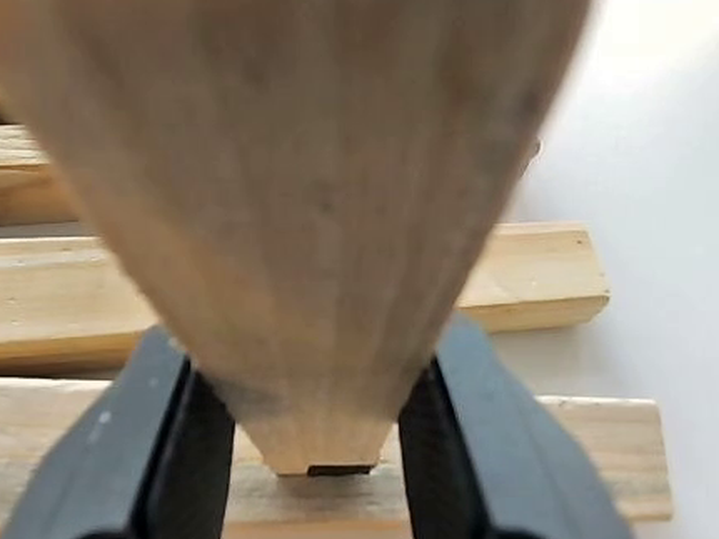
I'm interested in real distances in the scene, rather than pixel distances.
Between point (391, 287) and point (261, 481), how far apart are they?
7.5 cm

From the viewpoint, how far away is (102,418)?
0.06 meters

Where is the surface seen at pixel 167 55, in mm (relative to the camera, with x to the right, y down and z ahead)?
(-13, -14, 33)

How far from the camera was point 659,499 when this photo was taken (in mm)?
135

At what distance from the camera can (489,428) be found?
0.06m

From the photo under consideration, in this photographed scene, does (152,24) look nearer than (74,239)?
Yes

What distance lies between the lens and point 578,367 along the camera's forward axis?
0.17m

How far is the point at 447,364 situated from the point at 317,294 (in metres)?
0.03

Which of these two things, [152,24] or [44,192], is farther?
[44,192]

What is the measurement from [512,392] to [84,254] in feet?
0.38

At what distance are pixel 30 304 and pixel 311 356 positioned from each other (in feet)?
0.32

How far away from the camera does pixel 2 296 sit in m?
0.12

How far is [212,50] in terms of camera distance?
33mm

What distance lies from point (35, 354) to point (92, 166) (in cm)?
10.1

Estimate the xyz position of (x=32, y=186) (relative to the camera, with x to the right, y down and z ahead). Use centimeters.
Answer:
(-9.6, -2.5, 14.5)

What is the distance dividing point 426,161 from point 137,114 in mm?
22

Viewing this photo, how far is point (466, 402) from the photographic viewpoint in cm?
6.4

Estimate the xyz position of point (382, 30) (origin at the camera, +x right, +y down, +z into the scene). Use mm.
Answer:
(1, -15, 33)

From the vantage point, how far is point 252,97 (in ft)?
0.12

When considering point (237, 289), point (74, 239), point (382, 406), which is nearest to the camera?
point (237, 289)

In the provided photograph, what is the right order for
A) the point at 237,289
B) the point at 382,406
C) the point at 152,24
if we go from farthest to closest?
the point at 382,406, the point at 237,289, the point at 152,24

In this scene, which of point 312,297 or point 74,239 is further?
point 74,239

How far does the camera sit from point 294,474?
0.11 meters
